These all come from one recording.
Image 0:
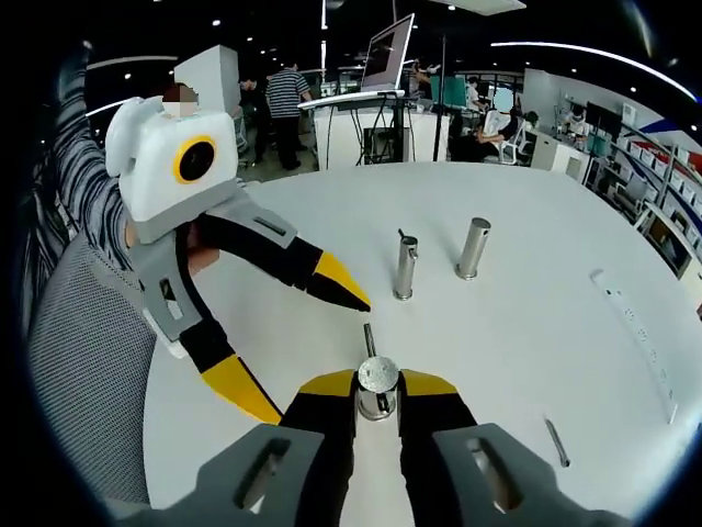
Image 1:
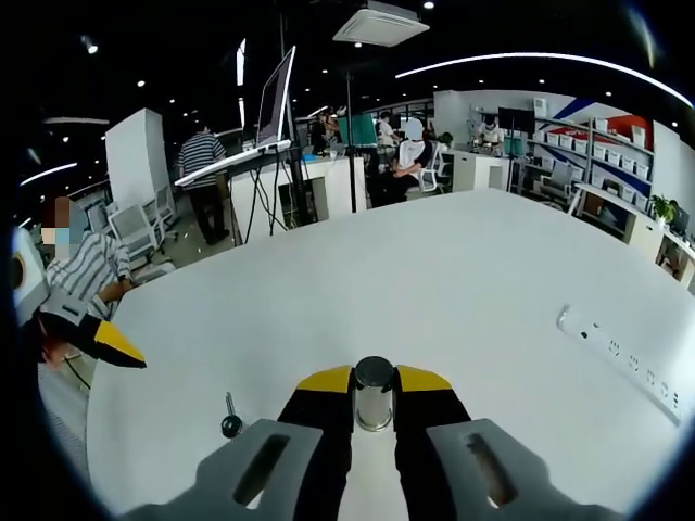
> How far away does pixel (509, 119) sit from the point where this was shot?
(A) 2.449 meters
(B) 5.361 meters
(A)
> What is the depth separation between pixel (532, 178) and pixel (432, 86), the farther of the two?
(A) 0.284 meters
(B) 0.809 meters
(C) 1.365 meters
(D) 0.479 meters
(B)
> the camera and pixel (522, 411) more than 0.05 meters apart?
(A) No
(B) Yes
(B)
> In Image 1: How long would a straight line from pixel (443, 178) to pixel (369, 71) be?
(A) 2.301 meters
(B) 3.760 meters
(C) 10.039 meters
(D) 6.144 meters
(A)
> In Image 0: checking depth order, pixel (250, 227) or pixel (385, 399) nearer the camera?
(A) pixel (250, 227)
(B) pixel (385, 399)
(B)
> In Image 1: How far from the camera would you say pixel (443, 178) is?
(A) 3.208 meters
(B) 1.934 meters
(A)
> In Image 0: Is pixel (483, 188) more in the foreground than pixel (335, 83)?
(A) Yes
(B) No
(A)
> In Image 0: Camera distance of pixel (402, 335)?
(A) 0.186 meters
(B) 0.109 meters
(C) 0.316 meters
(A)
